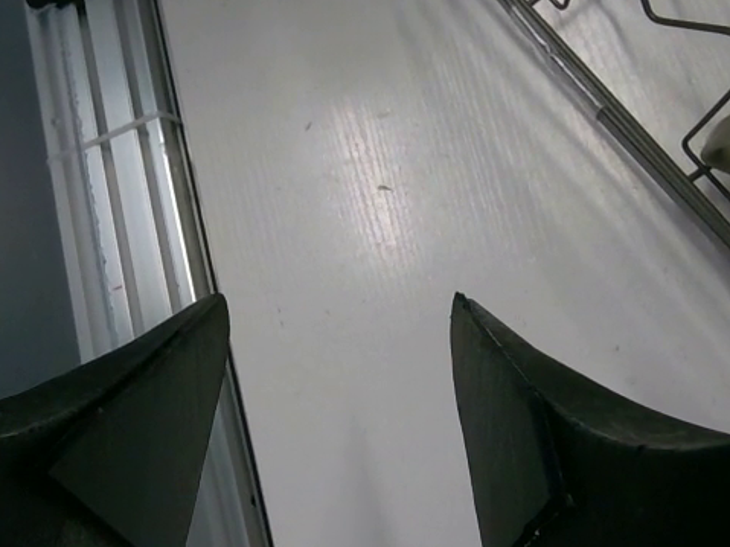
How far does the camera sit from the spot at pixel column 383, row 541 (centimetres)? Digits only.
30.8
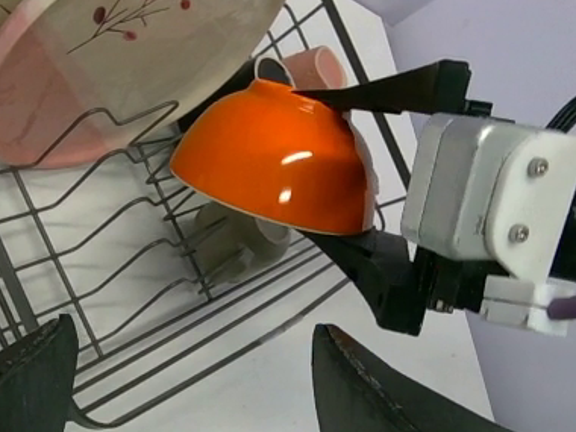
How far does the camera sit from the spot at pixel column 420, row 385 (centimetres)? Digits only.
10.3
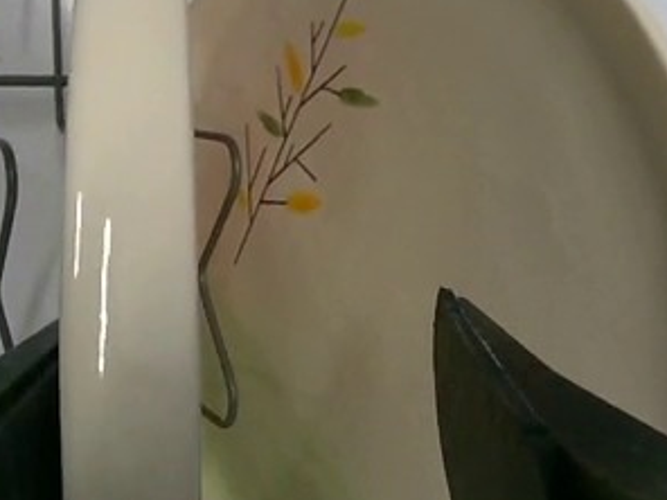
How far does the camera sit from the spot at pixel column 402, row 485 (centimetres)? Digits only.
21.7
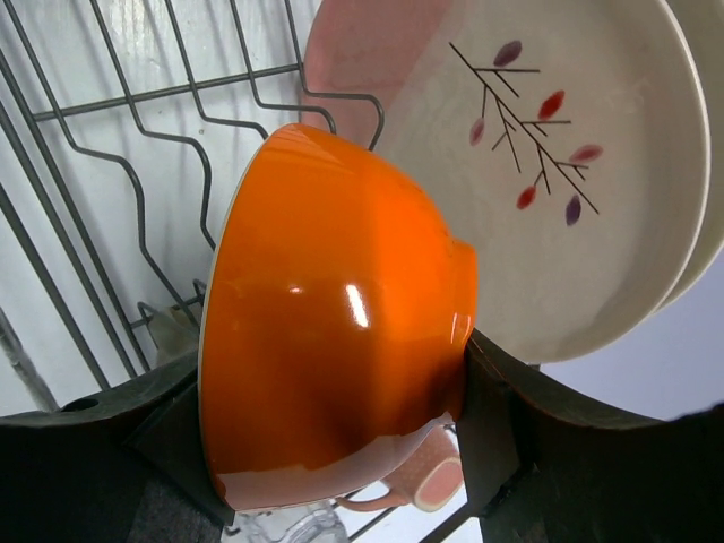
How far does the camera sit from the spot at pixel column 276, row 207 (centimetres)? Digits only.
9.7
